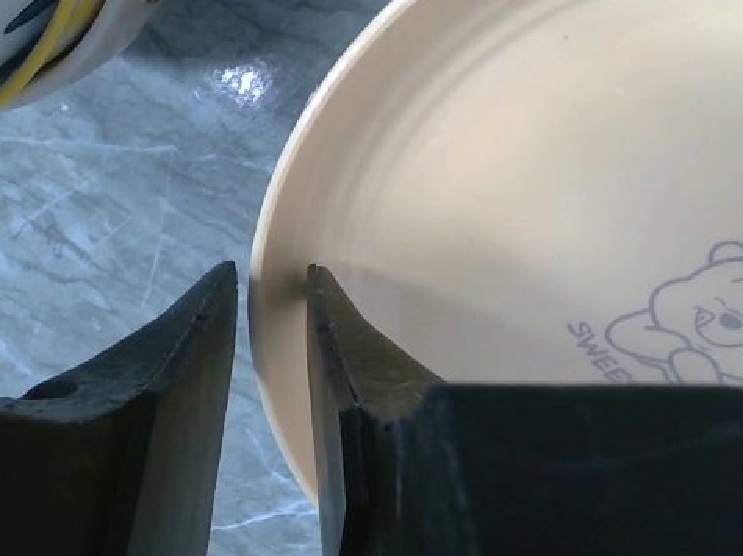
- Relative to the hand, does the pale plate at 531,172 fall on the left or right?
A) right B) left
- A
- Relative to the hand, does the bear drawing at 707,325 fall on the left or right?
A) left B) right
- B
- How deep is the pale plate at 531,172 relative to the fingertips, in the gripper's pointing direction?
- 16 millimetres
